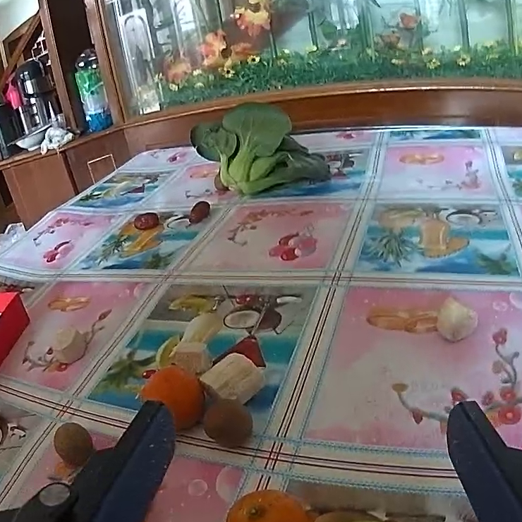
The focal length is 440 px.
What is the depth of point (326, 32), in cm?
119.4
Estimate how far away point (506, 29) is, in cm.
106.7
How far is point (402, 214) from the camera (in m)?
0.396
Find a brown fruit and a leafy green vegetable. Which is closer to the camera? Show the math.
Brown fruit: at (228, 422), depth ≈ 19.5 cm
Leafy green vegetable: at (251, 144), depth ≈ 45.8 cm
Comparison: 19.5 < 45.8
Answer: brown fruit
